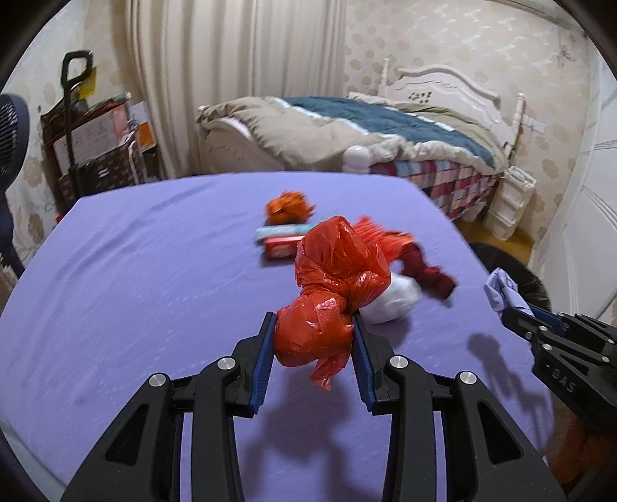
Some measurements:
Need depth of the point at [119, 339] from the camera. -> 16 cm
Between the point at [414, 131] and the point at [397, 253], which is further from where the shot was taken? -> the point at [414, 131]
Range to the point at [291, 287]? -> 22 cm
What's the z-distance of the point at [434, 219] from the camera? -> 33 cm
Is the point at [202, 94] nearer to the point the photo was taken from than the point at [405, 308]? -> no
